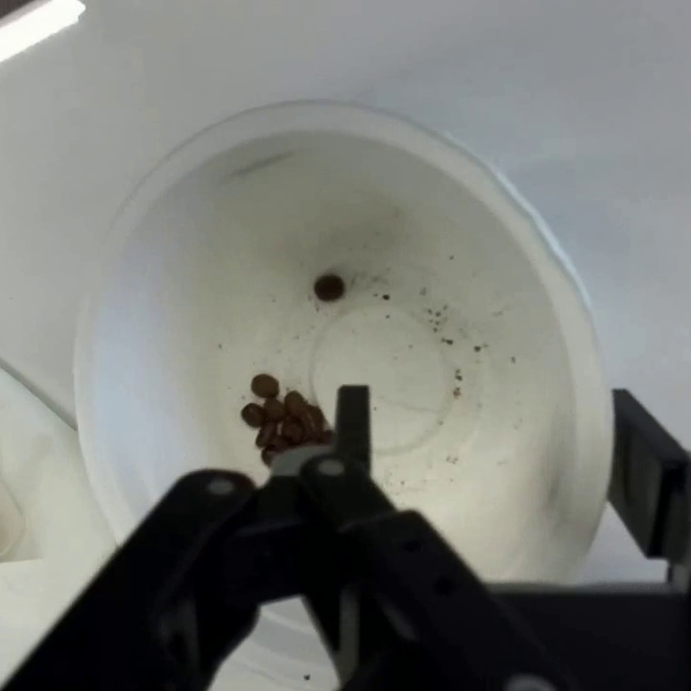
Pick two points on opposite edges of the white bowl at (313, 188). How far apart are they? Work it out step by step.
Actual size ≈ 12.4 cm
Edge pixels: (88, 307), (598, 361)
Size in pixels = √((598 - 88)² + (361 - 307)²) = 513 px
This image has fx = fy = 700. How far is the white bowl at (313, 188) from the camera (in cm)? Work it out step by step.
Depth = focal length · actual size / size in pixels = 700 · 12.4 / 513 = 16.9 cm
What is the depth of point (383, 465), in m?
0.210
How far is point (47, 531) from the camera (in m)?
0.295
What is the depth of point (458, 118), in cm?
20.6
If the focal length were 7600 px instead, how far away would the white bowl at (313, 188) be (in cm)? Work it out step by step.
Depth = focal length · actual size / size in pixels = 7600 · 12.4 / 513 = 183.7 cm
